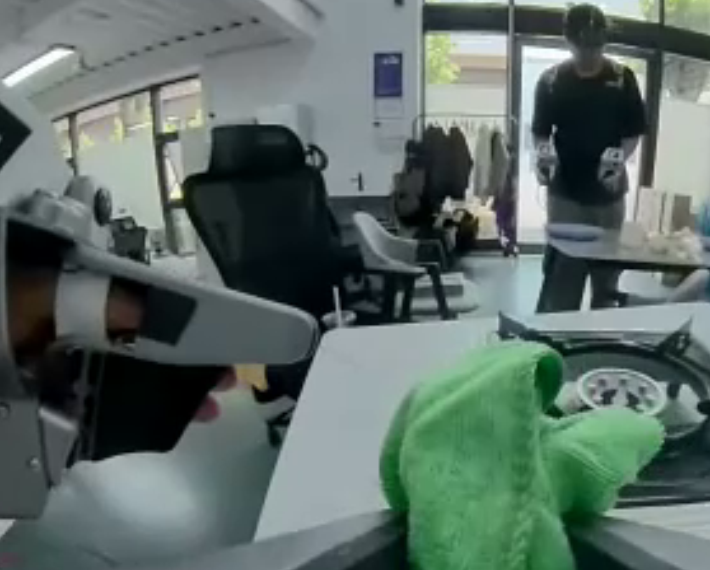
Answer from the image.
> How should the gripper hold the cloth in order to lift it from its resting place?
Pinch a raised fold firmly
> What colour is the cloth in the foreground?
The cloth is bright green.
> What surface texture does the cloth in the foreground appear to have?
Soft and fuzzy, like terry cloth
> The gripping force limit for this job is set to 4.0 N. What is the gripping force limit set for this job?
The gripping force limit is set to 4.0 N.
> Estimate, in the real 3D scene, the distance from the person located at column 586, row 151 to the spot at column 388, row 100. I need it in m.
2.71 m
